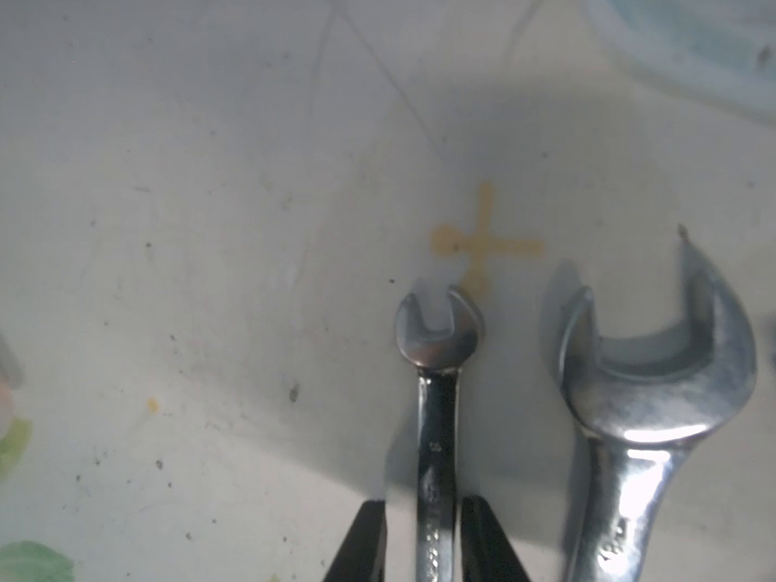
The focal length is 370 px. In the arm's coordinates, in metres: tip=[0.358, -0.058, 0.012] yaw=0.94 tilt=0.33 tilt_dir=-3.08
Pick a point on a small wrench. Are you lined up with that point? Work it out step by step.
Small wrench: at (438, 400)
Spot straight below the gripper: (424, 502)
Offset right in the image ≈ 0.004 m
Offset up in the image ≈ 0.027 m
Image right, in the arm's axes = (cos(yaw), sin(yaw)) = (cos(0.94), sin(0.94)) = (0.590, 0.808)
Image up, in the arm's axes = (-sin(yaw), cos(yaw)) = (-0.808, 0.590)
Move = offset right * image right + offset up * image up = 0.004 * (0.590, 0.808) + 0.027 * (-0.808, 0.590) = (-0.019, 0.019) m
Goal = tip + move = (0.358, -0.058) + (-0.019, 0.019) = (0.339, -0.039) m
Distance to move = sqrt((-0.019)^2 + 0.019^2) = 0.027 m
Lined up (within 0.02 m)? 0.027 >= 0.02, so no
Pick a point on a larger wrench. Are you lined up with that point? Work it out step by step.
Larger wrench: at (642, 400)
Spot straight below the gripper: (424, 502)
Offset right in the image ≈ 0.047 m
Offset up in the image ≈ 0.032 m
Image right, in the arm's axes = (cos(yaw), sin(yaw)) = (cos(0.94), sin(0.94)) = (0.590, 0.808)
Image up, in the arm's axes = (-sin(yaw), cos(yaw)) = (-0.808, 0.590)
Move = offset right * image right + offset up * image up = 0.047 * (0.590, 0.808) + 0.032 * (-0.808, 0.590) = (0.002, 0.057) m
Goal = tip + move = (0.358, -0.058) + (0.002, 0.057) = (0.360, -0.001) m
Distance to move = sqrt(0.002^2 + 0.057^2) = 0.057 m
Lined up (within 0.02 m)? 0.057 >= 0.02, so no
